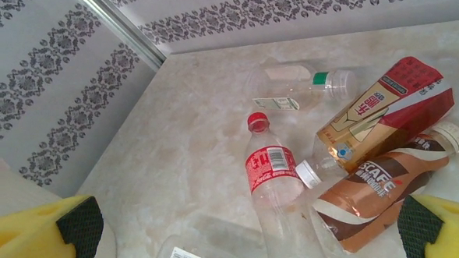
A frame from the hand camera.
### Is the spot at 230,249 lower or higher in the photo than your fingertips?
lower

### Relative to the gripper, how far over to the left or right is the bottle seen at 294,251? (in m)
right 0.048

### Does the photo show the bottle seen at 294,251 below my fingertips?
yes

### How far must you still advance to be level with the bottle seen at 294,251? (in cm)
14.7

